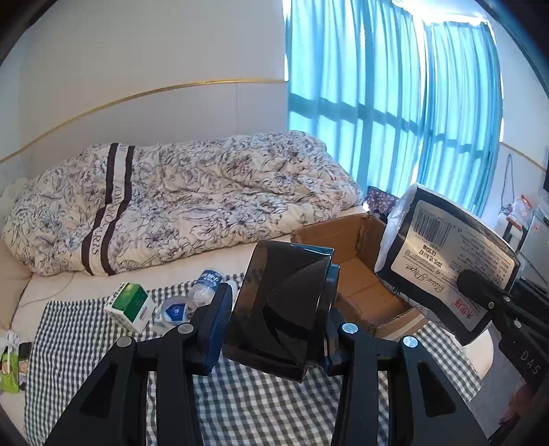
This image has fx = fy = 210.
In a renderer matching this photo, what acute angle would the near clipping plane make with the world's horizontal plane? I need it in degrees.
60 degrees
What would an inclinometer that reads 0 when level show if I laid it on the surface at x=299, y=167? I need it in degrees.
30 degrees
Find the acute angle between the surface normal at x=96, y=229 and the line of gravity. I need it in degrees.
11 degrees
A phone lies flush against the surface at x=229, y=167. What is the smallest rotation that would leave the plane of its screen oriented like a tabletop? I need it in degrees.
53 degrees
